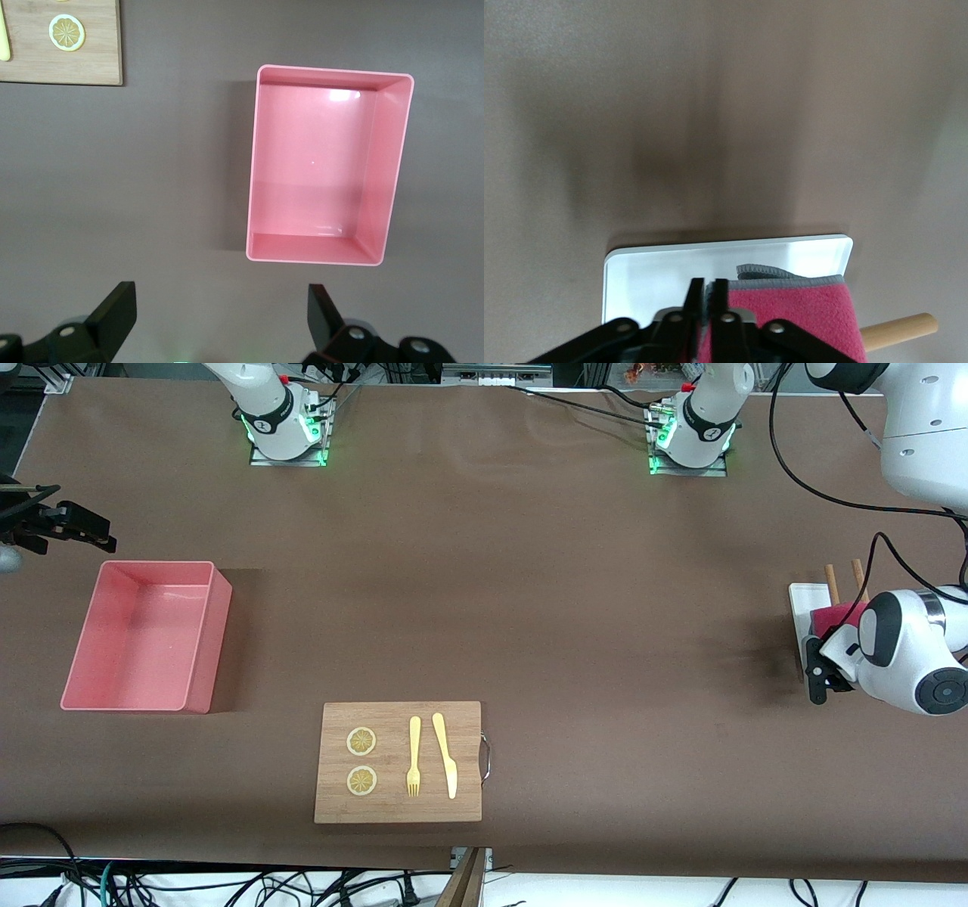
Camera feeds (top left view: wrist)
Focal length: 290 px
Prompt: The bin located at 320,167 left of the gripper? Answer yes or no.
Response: no

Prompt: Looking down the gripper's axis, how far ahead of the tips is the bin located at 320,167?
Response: 414 millimetres

